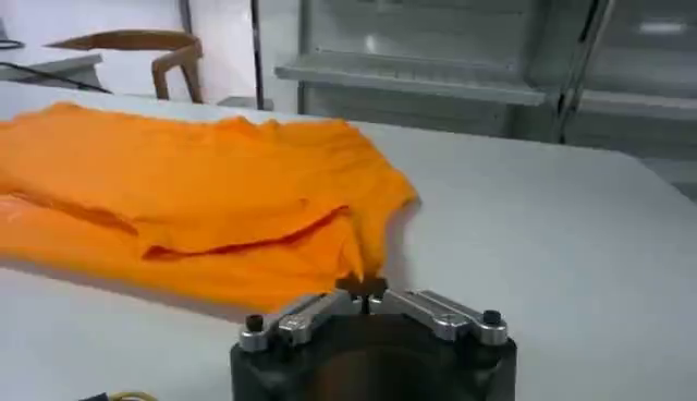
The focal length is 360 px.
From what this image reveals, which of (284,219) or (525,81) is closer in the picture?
(284,219)

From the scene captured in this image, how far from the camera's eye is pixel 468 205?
372mm

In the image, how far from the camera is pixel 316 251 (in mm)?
285

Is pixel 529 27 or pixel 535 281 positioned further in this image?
pixel 529 27

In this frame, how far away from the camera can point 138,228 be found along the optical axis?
294mm

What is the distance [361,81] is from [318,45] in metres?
0.448

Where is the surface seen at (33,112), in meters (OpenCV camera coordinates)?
(-0.473, -0.140, 0.528)

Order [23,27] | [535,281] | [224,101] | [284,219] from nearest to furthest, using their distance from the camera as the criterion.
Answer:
[535,281] → [284,219] → [224,101] → [23,27]

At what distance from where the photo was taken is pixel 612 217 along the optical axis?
37.1cm

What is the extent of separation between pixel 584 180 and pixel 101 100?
747mm

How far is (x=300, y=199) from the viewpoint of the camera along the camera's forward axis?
0.346 metres

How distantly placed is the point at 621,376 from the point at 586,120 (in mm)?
1270

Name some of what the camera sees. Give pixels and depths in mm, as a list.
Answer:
- T-shirt [184, 190]: 358 mm

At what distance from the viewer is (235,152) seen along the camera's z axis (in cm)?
45.0

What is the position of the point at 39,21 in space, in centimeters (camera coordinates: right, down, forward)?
(-175.4, -104.2, 200.7)

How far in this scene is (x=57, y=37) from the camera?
2.032 meters

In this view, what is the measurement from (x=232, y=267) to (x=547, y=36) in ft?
4.672

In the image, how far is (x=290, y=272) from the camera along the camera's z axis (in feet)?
0.862
